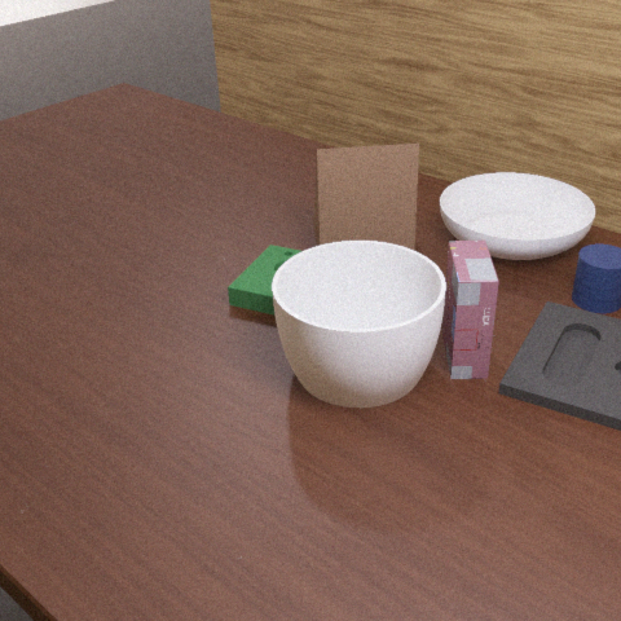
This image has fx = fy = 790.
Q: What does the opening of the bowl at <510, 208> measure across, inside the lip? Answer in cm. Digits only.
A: 15.0
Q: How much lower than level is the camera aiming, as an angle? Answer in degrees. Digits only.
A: 34
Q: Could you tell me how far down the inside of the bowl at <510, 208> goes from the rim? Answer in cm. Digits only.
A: 3.4
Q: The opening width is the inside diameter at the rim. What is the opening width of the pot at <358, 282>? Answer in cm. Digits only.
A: 12.4
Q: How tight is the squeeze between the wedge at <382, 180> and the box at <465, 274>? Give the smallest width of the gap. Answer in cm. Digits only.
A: 13.3
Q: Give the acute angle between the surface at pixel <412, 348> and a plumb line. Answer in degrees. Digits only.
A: 4
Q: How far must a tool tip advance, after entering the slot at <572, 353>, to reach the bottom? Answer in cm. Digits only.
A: 0.7
